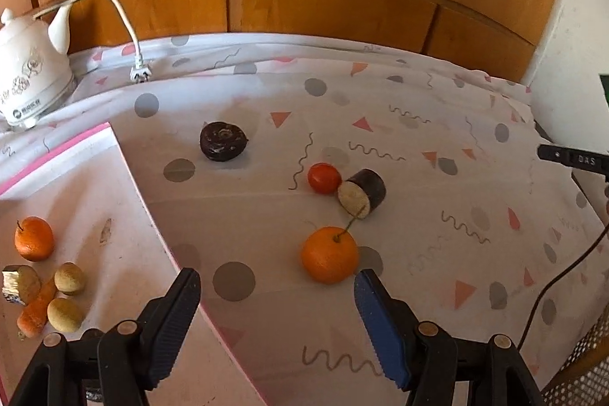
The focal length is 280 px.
1. How wide is the dark round fruit seen at column 222, row 142 from the gripper's point of view? Give it in mm. Roughly is fine.
45 mm
2. Hey, how wide's the small red fruit seen at column 324, row 178? Give it in mm. Roughly is fine.
30 mm
3. What's the distance between the small red fruit seen at column 324, row 178 and the dark round fruit seen at column 222, row 142? Give it in mm. Roughly is fine.
100 mm
